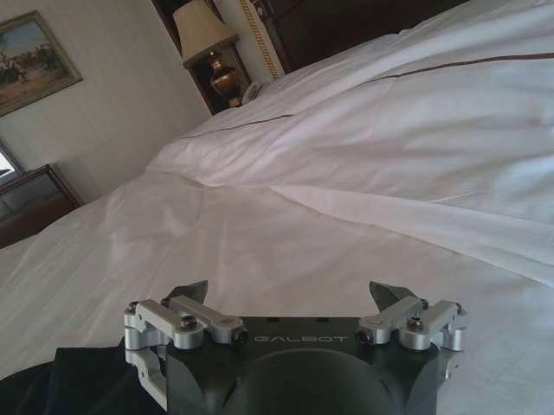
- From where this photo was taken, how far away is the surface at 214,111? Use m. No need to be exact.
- ~3.5 metres
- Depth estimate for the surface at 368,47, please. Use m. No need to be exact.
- ~1.4 metres
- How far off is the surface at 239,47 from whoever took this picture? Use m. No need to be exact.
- ~2.4 metres
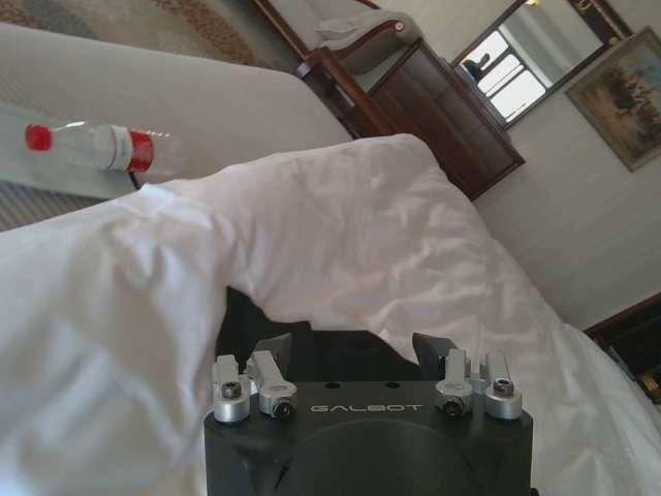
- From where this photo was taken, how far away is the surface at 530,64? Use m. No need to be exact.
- ~3.0 metres
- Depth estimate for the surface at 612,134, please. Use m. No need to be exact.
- ~3.0 metres
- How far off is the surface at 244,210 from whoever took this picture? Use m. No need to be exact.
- ~0.4 metres
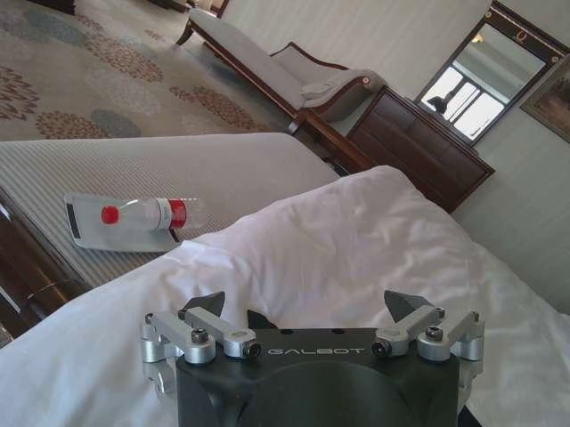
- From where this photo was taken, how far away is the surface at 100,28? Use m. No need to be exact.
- ~2.6 metres
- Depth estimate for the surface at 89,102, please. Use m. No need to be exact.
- ~1.8 metres
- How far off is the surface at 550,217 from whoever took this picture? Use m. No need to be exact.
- ~3.1 metres
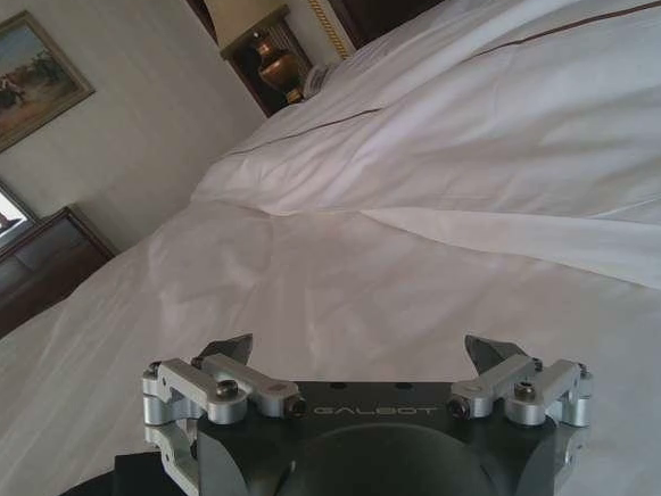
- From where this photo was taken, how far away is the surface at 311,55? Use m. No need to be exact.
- ~2.5 metres
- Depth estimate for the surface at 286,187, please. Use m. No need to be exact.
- ~0.8 metres
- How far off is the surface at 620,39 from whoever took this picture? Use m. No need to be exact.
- ~0.3 metres
